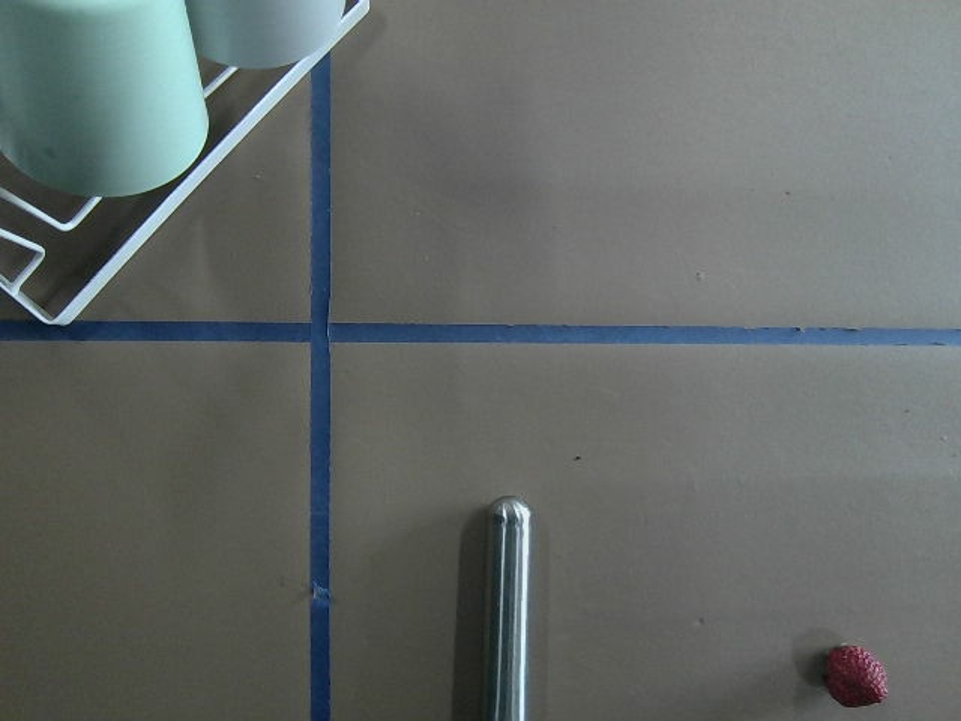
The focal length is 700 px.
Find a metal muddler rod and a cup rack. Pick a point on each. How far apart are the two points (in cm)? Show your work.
Metal muddler rod: pixel (508, 521), depth ≈ 35.6 cm
Cup rack: pixel (95, 233), depth ≈ 34.1 cm
Difference in the image plane ≈ 24.9 cm
Depth difference = 35.6 - 34.1 = 1.5 cm
Distance = sqrt(difference in the image plane^2 + depth difference^2) = sqrt(24.9^2 + 1.5^2) = 24.9 cm
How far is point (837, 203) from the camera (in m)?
0.398
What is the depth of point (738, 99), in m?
0.390
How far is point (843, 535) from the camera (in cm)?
39.8
